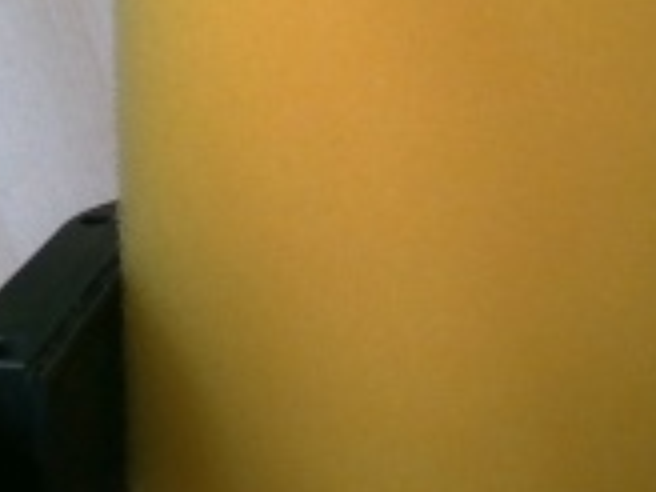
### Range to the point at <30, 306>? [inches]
3.0

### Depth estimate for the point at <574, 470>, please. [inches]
3.0

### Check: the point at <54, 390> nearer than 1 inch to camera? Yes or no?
no

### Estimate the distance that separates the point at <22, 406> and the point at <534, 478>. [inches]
1.7

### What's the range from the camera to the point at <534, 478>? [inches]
3.0

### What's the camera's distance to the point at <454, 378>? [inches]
2.9

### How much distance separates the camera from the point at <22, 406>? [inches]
2.7

